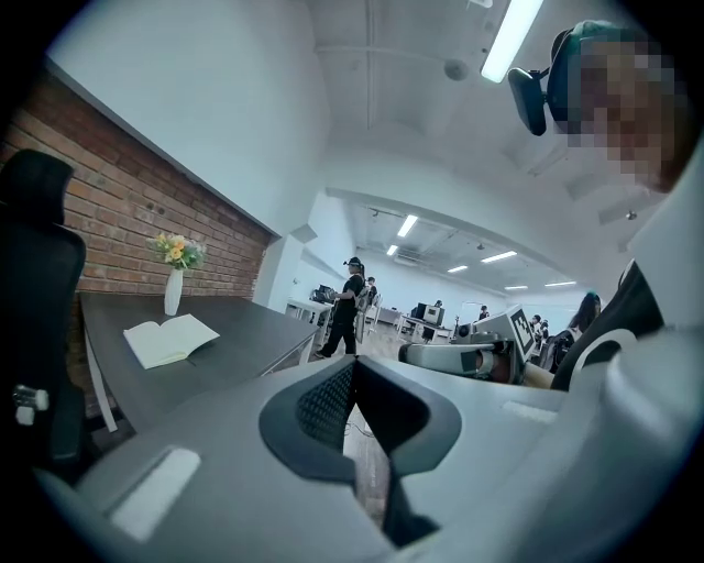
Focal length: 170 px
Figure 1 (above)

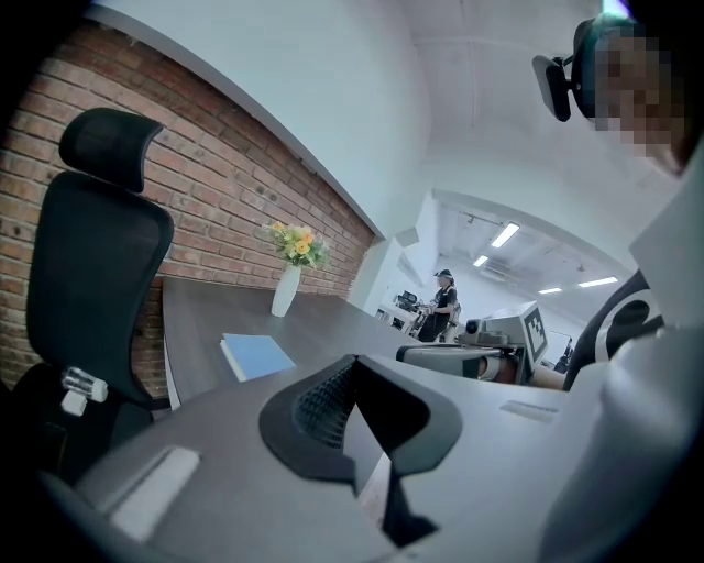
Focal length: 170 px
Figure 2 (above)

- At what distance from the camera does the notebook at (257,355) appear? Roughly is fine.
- Around 1 foot.
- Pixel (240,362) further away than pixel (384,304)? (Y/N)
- N.
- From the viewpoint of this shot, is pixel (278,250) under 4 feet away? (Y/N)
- Y.
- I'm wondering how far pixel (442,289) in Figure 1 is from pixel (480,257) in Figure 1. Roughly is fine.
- Around 5 feet.
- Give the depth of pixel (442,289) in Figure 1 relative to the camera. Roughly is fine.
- Around 16 feet.
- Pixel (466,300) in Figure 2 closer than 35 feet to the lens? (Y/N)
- Y.
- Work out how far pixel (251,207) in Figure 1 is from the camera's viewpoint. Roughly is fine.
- Around 3 feet.
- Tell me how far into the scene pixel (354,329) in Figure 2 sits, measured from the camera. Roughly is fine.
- Around 3 feet.
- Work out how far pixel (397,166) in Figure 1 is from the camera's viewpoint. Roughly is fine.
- Around 5 feet.
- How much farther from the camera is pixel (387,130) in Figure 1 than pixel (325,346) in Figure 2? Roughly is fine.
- 4 feet.
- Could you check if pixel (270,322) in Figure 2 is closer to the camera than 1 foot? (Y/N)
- N.
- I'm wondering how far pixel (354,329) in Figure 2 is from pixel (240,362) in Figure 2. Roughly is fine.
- Around 2 feet.
